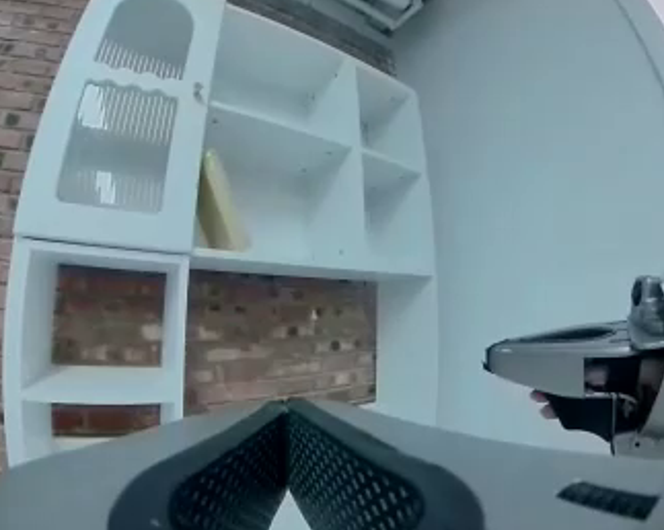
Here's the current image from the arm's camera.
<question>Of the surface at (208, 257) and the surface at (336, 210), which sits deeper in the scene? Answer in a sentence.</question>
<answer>It would be the surface at (336, 210).</answer>
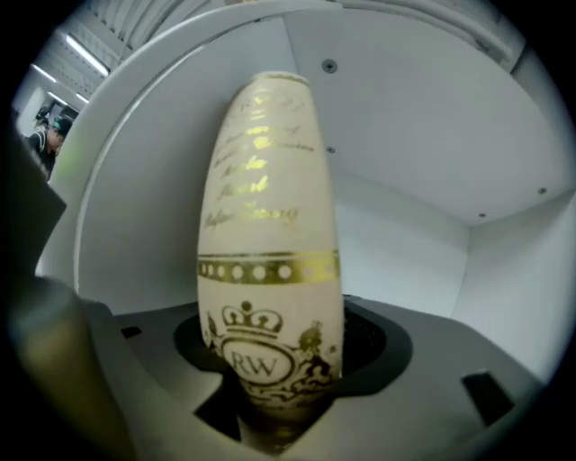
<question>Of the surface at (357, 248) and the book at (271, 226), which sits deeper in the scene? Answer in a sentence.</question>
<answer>It would be the surface at (357, 248).</answer>
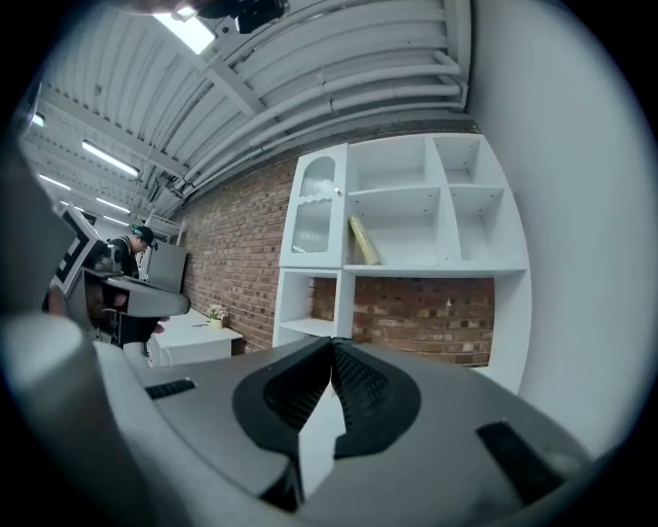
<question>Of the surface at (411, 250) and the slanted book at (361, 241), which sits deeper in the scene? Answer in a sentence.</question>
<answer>It would be the surface at (411, 250).</answer>
